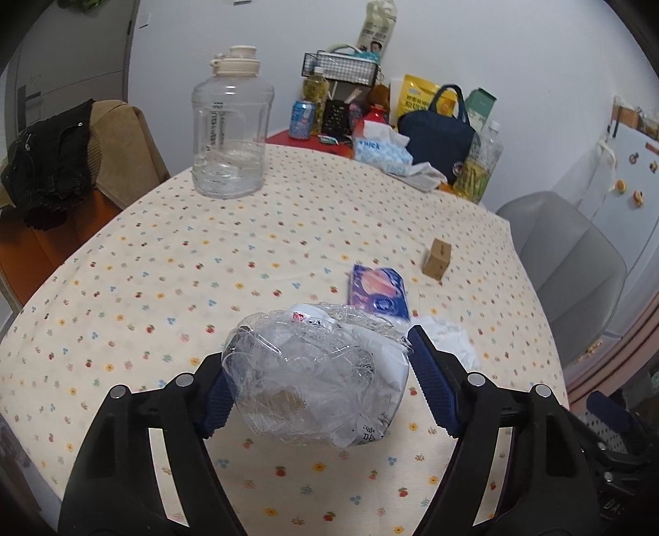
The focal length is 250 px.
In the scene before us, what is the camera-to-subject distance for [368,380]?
0.086m

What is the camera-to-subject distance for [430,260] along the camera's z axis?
0.295 meters

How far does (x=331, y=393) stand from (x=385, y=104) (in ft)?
3.181

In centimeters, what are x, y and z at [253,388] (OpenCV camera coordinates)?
(-2.7, 4.4, 7.9)

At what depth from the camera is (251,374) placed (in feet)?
0.264

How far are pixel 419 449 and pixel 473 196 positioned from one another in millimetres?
623

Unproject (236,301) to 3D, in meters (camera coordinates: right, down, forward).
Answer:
(-0.085, 0.034, 0.221)

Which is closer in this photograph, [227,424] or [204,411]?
[204,411]

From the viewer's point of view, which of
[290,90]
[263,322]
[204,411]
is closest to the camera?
[204,411]

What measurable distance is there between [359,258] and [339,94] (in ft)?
2.374

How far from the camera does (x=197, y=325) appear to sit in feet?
0.626

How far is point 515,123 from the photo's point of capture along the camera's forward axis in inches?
28.26

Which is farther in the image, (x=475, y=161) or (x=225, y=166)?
(x=475, y=161)

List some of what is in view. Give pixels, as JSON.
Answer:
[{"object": "big clear water jug", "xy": [231, 132]}, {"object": "crushed clear plastic bottle", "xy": [313, 379]}]

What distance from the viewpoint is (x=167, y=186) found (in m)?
0.341

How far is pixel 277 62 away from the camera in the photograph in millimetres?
786

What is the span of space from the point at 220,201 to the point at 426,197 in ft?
1.362

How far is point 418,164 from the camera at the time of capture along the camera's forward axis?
24.18 inches
